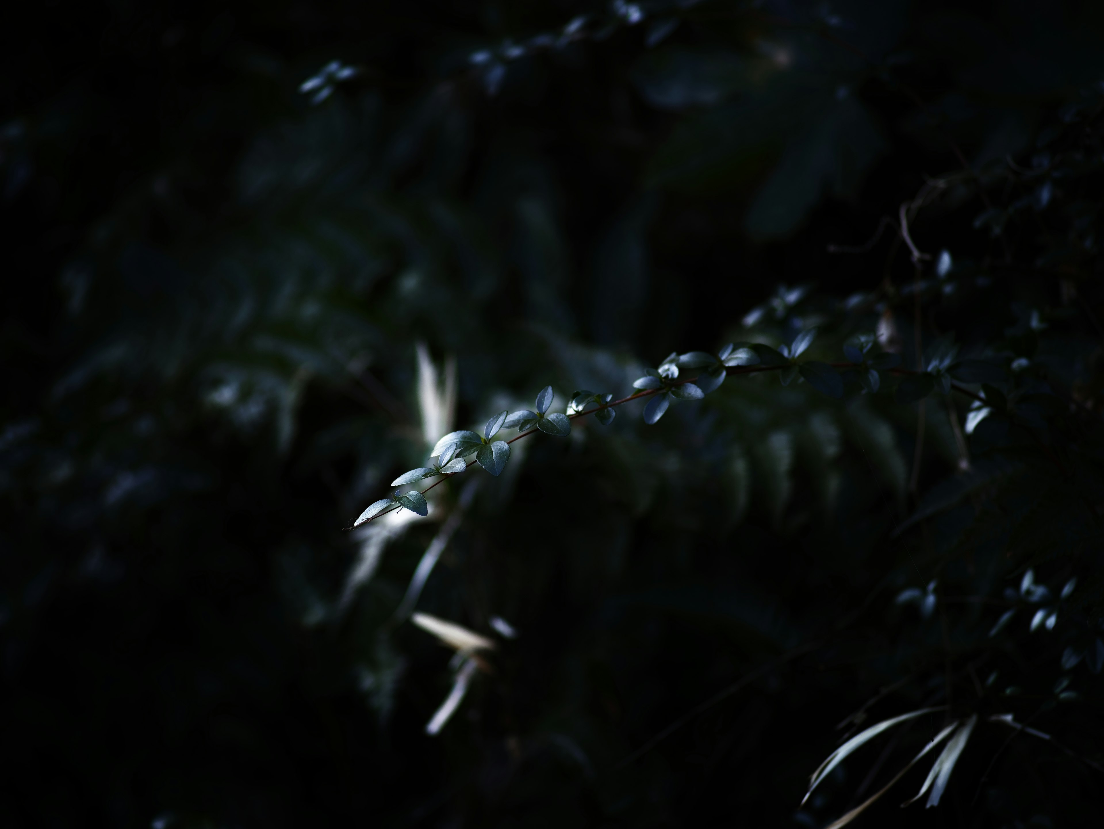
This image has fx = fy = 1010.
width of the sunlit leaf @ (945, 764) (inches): 0.3
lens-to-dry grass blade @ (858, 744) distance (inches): 16.2
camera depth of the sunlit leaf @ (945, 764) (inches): 15.3
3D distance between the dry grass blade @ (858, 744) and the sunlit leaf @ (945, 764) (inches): 1.4
